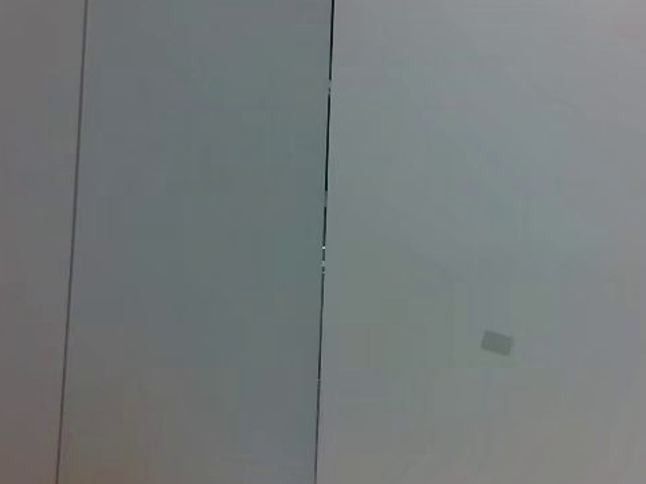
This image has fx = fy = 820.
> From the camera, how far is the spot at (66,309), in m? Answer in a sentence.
The estimated depth of the spot at (66,309) from the camera is 0.572 m.
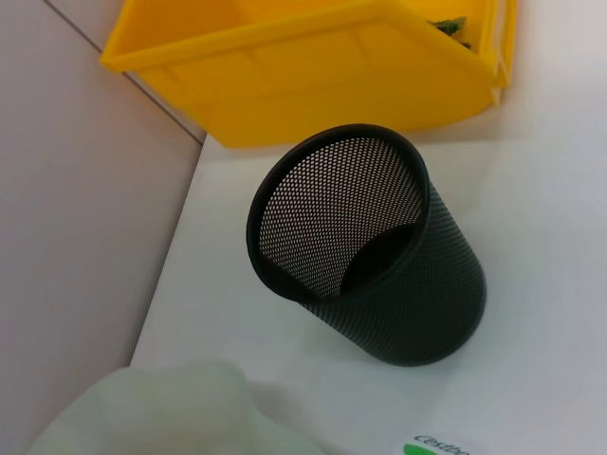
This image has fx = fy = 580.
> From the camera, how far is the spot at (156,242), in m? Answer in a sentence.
The estimated depth of the spot at (156,242) from the camera is 0.423 m.
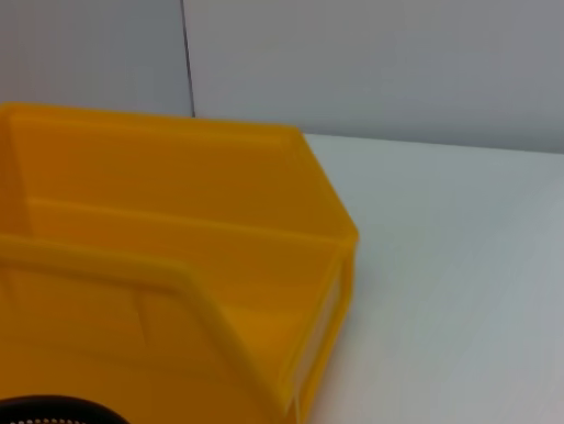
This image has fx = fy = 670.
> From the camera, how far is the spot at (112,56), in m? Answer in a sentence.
The estimated depth of the spot at (112,56) from the camera is 0.554 m.
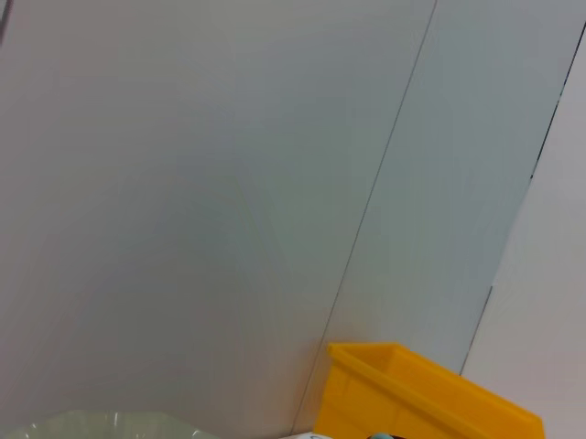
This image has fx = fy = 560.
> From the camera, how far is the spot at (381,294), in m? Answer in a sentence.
The estimated depth of the spot at (381,294) from the camera is 0.692 m.
